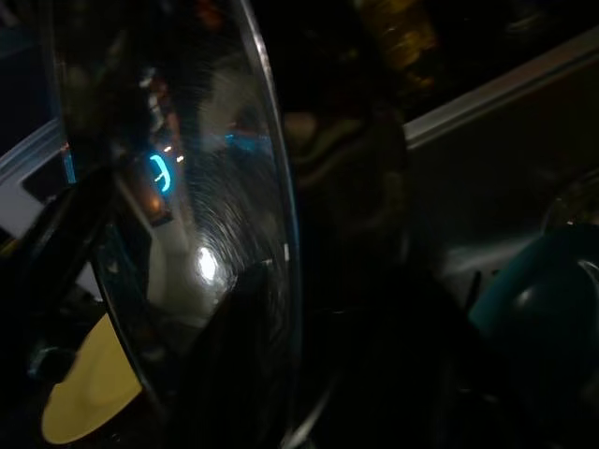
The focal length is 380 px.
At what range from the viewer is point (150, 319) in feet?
0.61

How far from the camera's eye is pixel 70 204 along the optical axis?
0.534 feet

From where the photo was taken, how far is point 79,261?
6.37 inches

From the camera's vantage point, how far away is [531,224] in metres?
0.46

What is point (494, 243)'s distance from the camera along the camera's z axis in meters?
0.48

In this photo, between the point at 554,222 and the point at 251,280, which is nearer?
the point at 251,280

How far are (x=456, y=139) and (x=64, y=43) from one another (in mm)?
374

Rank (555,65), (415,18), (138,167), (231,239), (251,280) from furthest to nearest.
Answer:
(415,18), (555,65), (138,167), (231,239), (251,280)

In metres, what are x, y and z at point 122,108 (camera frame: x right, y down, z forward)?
(-0.079, -0.050, 0.172)

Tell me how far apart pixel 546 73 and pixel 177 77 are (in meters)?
0.38

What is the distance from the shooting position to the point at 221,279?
0.534ft

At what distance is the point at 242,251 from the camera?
14.8cm

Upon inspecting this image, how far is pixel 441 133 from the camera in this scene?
419mm

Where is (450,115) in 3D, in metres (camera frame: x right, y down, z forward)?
(0.172, -0.113, 0.416)

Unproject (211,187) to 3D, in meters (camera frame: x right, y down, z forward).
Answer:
(-0.034, -0.012, 0.154)

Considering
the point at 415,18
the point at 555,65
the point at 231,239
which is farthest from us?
the point at 415,18

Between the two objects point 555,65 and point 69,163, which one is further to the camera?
point 555,65

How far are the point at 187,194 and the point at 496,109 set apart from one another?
1.186 feet

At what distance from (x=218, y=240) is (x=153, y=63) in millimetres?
75

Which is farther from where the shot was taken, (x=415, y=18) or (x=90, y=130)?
(x=415, y=18)

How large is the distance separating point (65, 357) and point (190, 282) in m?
0.06

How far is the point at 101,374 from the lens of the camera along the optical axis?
403 mm

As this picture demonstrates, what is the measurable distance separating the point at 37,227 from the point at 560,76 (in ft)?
1.46
